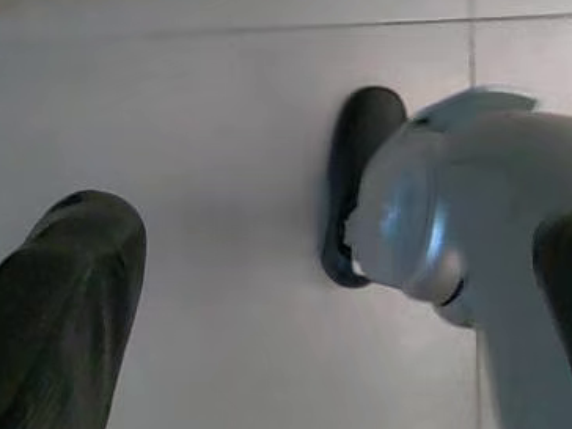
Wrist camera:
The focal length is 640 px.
1. Between point (275, 32) and point (88, 366), what's closest to the camera? Tell me briefly.
Point (88, 366) is closest.
2. distance from point (278, 206) to point (442, 47)? (Unit: m) Tell me briefly.
Around 0.211 meters, point to point.
3. Could you estimate how far point (442, 47) is from the camera? (Unit: m) Tell me briefly.
Roughly 0.582 meters.
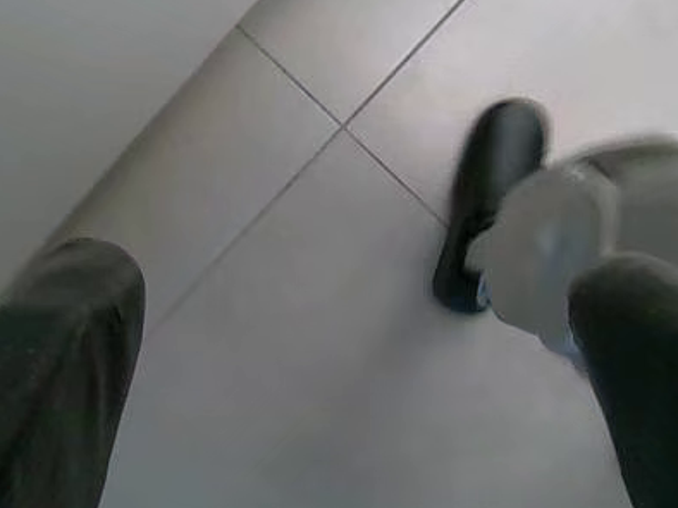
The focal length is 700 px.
4. distance from point (365, 159) to point (258, 284)? (Unit: m) Tell me briefly.
Around 0.144 meters, point to point.
5. Could you estimate how far point (258, 284) is from the camera? (Unit: m) Tell me briefly.
Roughly 0.620 meters.
